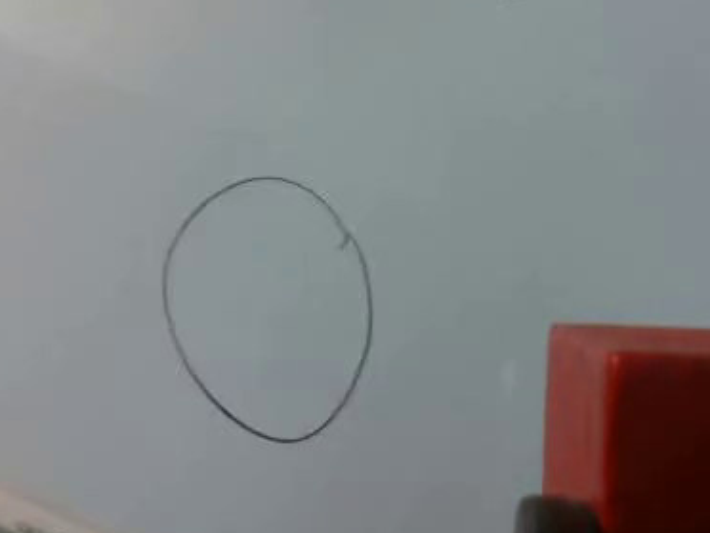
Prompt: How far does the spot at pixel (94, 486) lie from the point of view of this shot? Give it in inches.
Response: 18.6 in

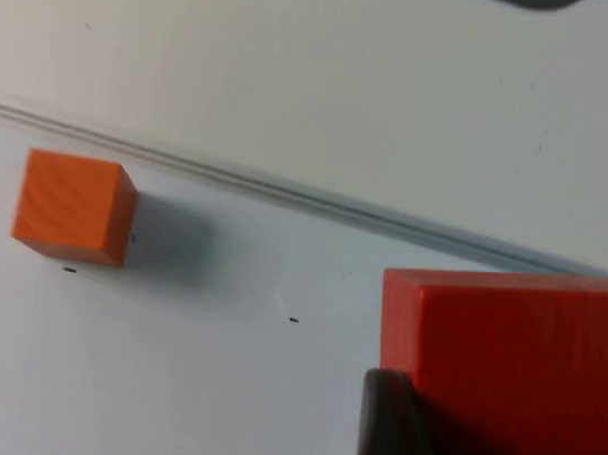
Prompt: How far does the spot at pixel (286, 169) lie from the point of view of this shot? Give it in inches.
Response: 16.7 in

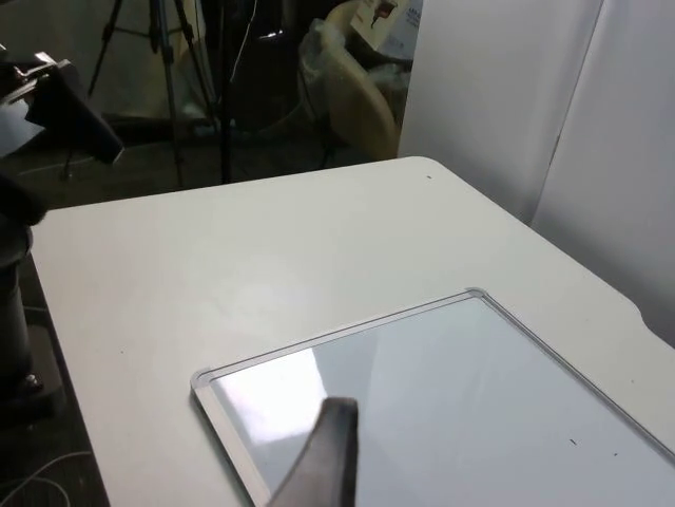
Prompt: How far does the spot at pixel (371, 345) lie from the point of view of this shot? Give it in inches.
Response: 28.4 in

